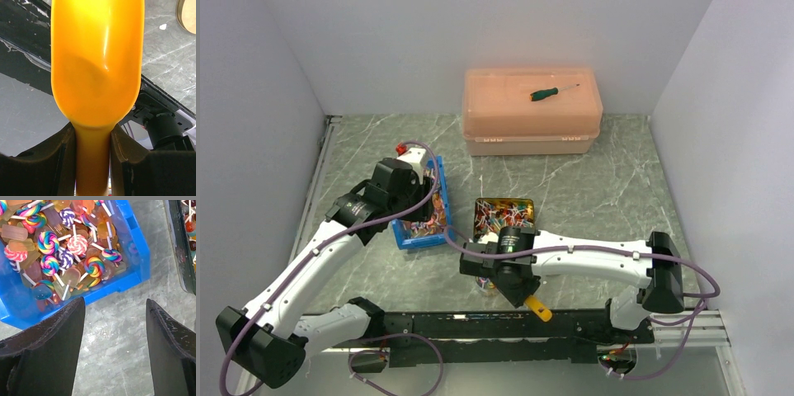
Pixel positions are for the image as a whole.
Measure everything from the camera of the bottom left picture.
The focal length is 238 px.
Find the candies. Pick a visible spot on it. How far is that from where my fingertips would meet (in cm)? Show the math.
Where the fingertips would meet: pixel (114, 304), depth ≈ 14.9 cm
Candies: pixel (51, 247), depth ≈ 28.0 cm
Forward = object depth − fingertip depth = 28.0 − 14.9 = 13.1 cm
Right of the fingertips ≈ -8.0 cm
Down from the fingertips ≈ -5.1 cm
Total distance = √(forward² + right² + down²) = √(13.1² + (-8.0)² + (-5.1)²) = 16.2 cm
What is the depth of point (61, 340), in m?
0.10
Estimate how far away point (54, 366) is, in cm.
8.7
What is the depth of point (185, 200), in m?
0.33
